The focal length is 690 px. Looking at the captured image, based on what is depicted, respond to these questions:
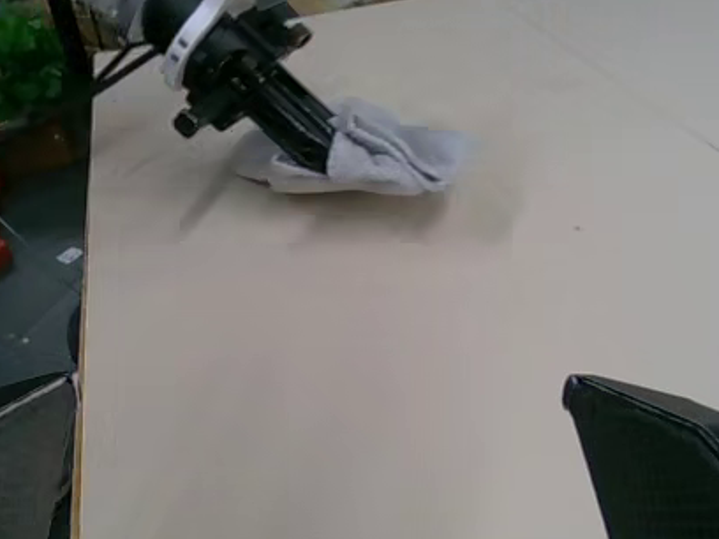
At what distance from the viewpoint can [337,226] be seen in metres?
0.393

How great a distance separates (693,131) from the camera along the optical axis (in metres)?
0.443

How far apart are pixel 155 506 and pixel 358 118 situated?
0.233m

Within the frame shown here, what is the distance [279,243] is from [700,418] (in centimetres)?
32.0

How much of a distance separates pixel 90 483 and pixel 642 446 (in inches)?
9.22

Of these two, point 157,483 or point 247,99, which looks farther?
point 247,99

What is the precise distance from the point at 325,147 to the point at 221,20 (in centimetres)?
8.4

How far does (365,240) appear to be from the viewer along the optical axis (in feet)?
1.244

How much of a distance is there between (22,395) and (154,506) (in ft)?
0.622

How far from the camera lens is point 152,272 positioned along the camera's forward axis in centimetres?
37.5

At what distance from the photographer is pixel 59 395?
0.302 ft

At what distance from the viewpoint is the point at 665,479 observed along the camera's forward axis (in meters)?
0.081

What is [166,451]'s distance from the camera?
273 mm

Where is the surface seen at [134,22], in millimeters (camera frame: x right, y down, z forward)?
(-128, -141, 391)

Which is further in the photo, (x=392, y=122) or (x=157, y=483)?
(x=392, y=122)

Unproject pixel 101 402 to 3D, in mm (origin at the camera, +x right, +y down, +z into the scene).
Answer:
(-116, 60, 297)

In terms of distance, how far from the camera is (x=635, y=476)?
8.8cm

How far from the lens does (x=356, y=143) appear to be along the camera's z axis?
0.381 meters

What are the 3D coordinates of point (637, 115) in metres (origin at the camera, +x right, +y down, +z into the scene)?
(0.176, -0.098, 0.467)

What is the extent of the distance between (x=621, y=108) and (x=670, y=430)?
436mm
